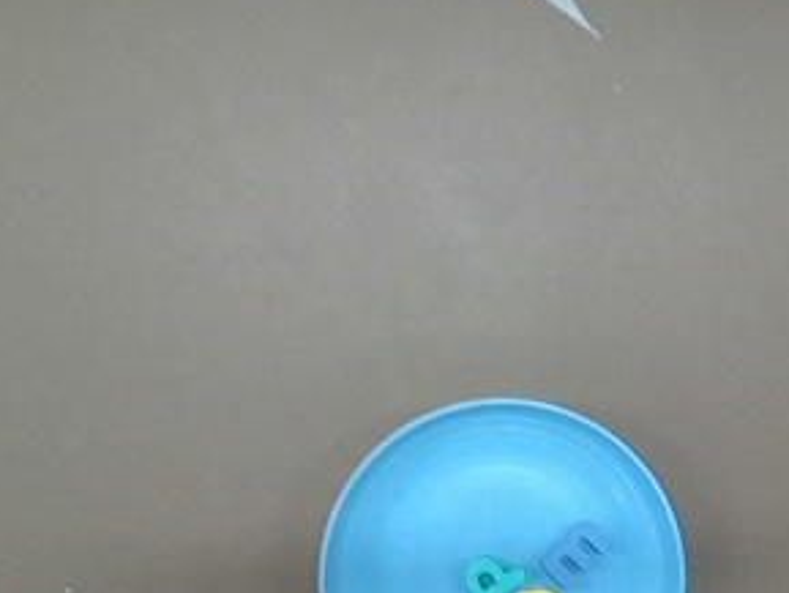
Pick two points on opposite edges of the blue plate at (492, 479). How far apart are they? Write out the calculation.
Real size ≈ 19.6 cm
Edge pixels: (320, 579), (683, 579)
Size in the image = 683 − 320 = 363 px
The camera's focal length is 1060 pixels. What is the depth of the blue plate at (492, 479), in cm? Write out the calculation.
Depth = focal length × real size ÷ size in the image = 1060 × 19.6 ÷ 363 = 57.2 cm
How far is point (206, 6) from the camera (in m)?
0.582
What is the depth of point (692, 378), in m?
0.593
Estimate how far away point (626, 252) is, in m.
0.590
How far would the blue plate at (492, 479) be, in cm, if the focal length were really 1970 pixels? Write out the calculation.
Depth = focal length × real size ÷ size in the image = 1970 × 19.6 ÷ 363 = 106.4 cm
